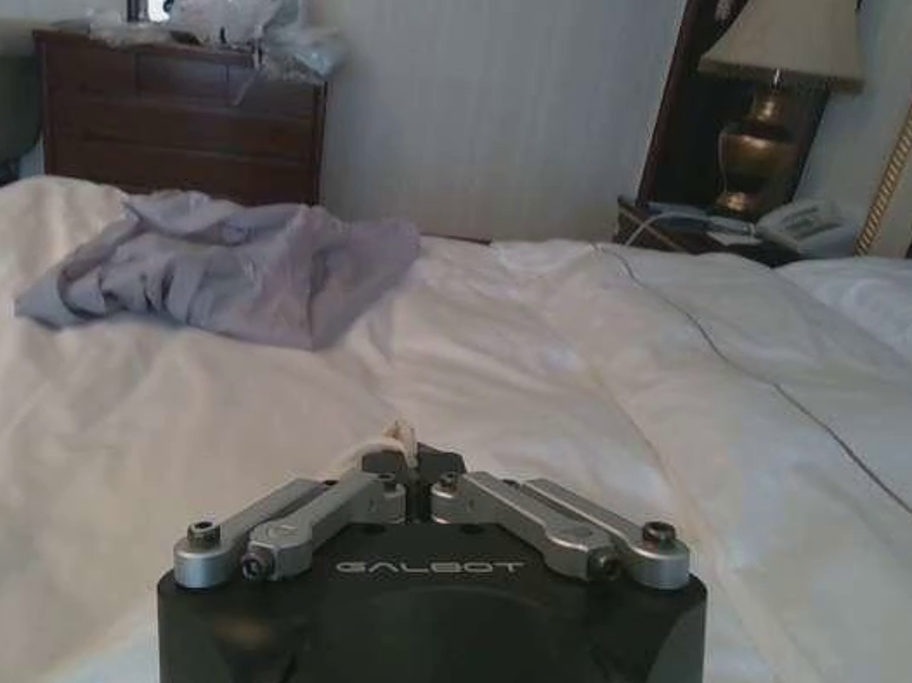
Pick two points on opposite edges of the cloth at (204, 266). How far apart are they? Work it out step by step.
True span ≈ 49.7 cm
Opposite edges: (69, 254), (394, 283)
Span in the image = √((394 - 69)² + (283 - 254)²) = 326 px
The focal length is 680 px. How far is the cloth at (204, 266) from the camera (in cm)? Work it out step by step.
Distance = focal length · true span / span in the image = 680 · 49.7 / 326 = 103.7 cm
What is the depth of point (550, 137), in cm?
331.4
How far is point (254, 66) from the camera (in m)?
2.71
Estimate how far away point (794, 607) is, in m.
0.49
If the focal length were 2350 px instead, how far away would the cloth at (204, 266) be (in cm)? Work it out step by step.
Distance = focal length · true span / span in the image = 2350 · 49.7 / 326 = 358.3 cm
